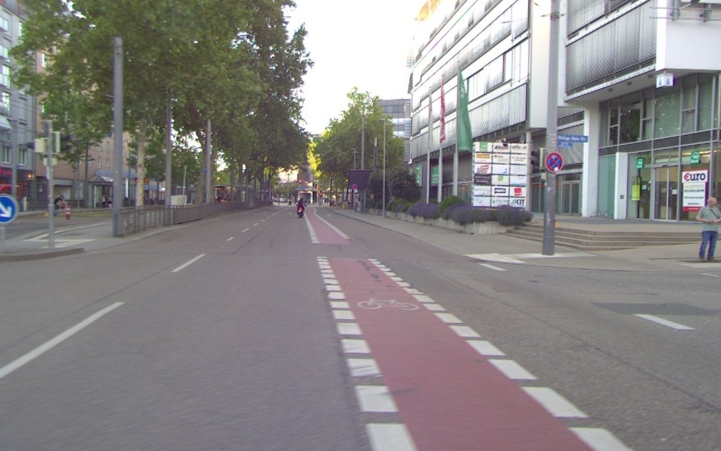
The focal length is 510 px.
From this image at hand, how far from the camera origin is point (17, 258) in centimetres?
1052

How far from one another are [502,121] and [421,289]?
3393 centimetres

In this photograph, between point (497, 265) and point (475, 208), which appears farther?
point (475, 208)

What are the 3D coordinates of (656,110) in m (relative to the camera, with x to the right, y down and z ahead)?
(14.99, -5.61, 26.78)

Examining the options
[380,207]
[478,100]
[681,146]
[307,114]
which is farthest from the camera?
[307,114]

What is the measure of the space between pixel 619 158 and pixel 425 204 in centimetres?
1086

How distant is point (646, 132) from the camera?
27.7 meters

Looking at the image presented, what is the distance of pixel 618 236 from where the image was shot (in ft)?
59.9

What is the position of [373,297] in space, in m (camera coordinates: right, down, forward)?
(0.20, 1.05, 7.85)

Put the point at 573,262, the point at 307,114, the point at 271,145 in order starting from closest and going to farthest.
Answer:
the point at 573,262 → the point at 271,145 → the point at 307,114

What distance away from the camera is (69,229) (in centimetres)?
1760

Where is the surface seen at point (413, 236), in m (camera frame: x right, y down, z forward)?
(2.13, 0.43, 20.92)

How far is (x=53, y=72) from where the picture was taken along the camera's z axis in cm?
1834

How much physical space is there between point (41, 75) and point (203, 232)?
8.03 metres

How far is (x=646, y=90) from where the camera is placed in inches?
1084

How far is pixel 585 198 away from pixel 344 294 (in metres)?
27.6

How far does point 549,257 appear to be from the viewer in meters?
14.8

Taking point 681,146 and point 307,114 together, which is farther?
point 307,114

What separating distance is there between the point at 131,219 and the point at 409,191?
2901 centimetres

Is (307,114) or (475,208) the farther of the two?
(307,114)

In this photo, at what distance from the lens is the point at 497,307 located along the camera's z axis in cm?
770

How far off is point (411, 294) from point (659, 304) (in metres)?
3.96

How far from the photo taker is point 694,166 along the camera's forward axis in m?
24.2
